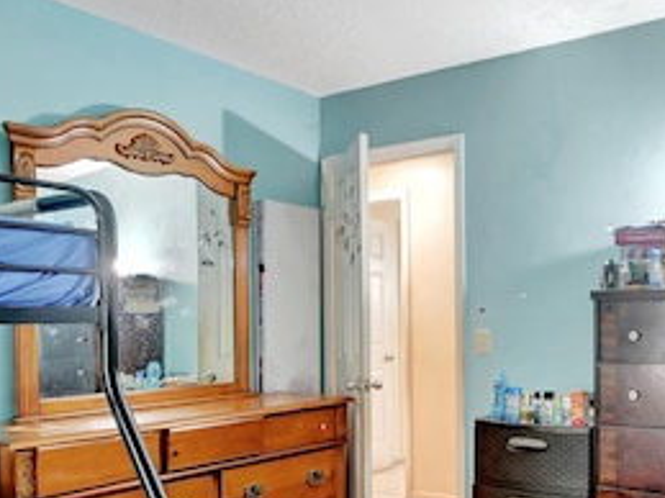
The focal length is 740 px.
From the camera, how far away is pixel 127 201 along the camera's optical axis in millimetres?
3417

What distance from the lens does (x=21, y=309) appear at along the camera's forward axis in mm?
1684

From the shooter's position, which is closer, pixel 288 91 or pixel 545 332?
pixel 545 332

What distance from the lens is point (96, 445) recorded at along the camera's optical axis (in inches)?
105

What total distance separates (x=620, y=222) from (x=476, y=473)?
128cm

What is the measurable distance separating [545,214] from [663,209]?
56cm

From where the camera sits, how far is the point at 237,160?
3914mm

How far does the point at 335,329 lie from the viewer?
3853 mm

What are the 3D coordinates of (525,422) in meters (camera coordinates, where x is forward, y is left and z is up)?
(3.12, -0.85, -0.76)

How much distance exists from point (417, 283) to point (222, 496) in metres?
2.51

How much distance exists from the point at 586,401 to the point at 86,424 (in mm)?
2031

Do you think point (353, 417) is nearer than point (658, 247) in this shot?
No

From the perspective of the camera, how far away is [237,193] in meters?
3.84

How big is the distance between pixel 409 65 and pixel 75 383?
219 cm

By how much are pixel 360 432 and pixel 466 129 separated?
5.30 ft

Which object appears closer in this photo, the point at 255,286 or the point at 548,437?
the point at 548,437

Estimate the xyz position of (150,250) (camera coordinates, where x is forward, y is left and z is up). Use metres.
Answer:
(3.49, 0.80, -0.01)

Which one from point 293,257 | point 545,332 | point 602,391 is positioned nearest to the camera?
point 602,391

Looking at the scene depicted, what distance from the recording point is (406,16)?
3.21 m

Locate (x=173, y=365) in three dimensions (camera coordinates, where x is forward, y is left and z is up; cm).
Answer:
(352, 71, -55)

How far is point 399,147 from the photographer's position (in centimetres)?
402

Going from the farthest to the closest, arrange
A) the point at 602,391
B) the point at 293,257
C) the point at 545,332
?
the point at 293,257 > the point at 545,332 > the point at 602,391

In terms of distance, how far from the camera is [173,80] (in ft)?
12.0
